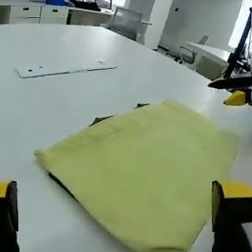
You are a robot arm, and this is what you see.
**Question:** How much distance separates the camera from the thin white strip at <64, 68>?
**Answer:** 44.9 cm.

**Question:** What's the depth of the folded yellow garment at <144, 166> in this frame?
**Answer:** 25.9 cm.

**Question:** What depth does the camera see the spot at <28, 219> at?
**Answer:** 15.5 cm.

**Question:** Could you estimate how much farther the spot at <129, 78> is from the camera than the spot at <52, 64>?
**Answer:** 6.8 cm.

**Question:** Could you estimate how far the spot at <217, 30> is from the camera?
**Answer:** 394.3 cm.

